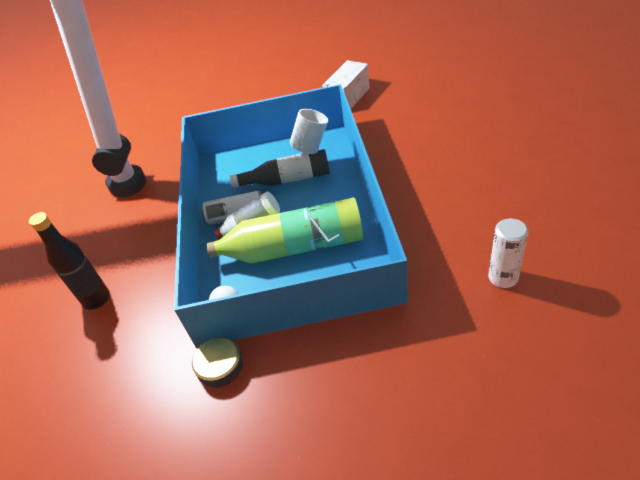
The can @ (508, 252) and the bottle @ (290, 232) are 1.3 ft apart.
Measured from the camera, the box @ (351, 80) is 4.6 ft away.
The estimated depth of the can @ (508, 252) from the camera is 2.9 ft.
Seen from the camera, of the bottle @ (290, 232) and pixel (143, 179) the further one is pixel (143, 179).
